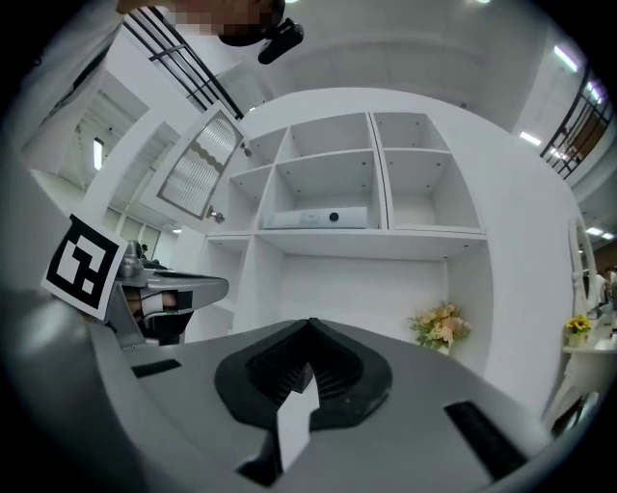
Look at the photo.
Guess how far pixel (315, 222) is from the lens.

Maybe 15.6 inches.

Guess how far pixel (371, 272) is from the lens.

Maybe 20.8 inches.

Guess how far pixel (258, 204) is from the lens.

Maybe 33.7 inches.

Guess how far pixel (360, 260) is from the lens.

Maybe 21.9 inches.

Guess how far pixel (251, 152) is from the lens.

Maybe 29.7 inches.

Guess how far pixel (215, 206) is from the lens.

Maybe 23.5 inches.

